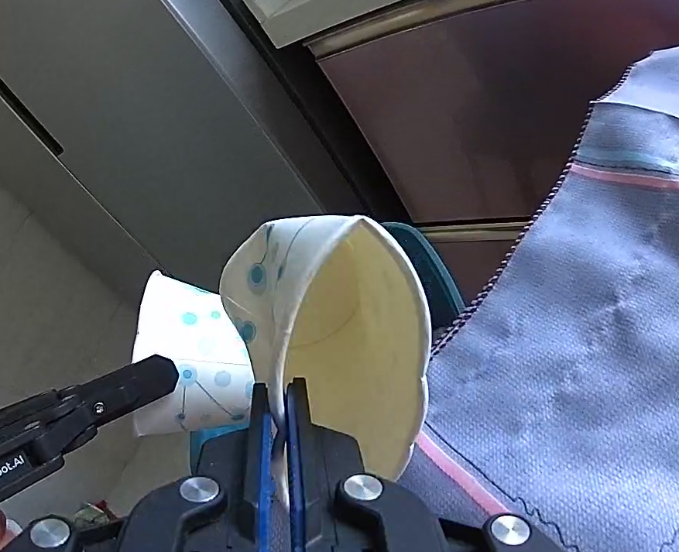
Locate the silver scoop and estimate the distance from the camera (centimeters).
No silver scoop in view, so I can't say.
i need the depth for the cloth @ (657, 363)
approx. 13.6 cm
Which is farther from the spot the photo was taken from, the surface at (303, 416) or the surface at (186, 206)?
the surface at (186, 206)
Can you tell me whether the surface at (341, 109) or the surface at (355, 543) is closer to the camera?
the surface at (355, 543)
